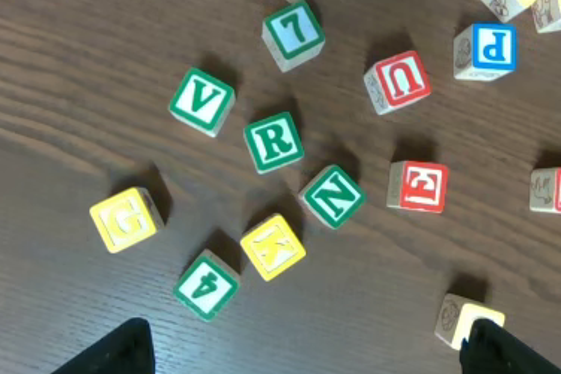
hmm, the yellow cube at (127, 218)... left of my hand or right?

left

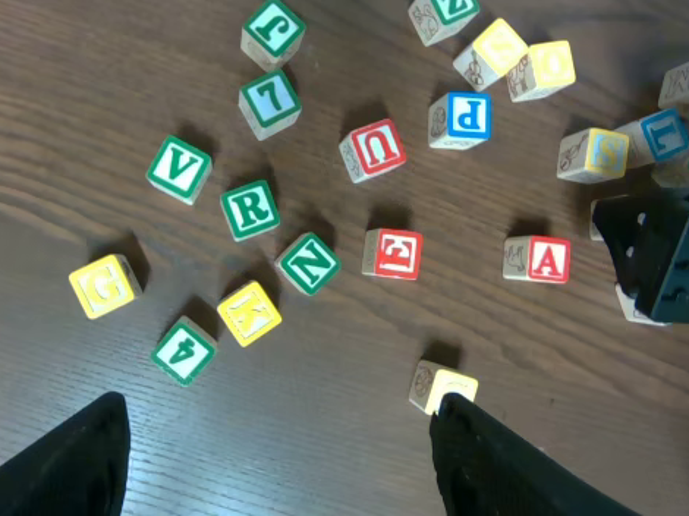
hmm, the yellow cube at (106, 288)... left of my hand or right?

left

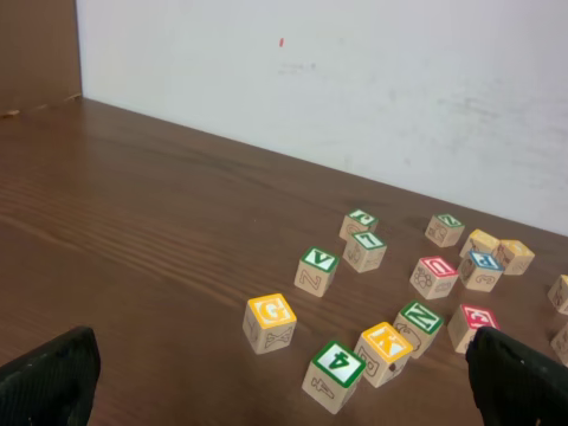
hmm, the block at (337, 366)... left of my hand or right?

right

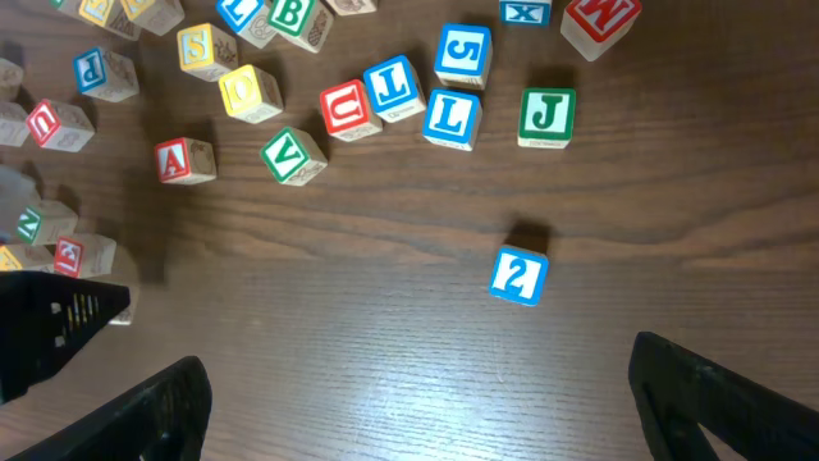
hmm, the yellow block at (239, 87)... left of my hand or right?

left

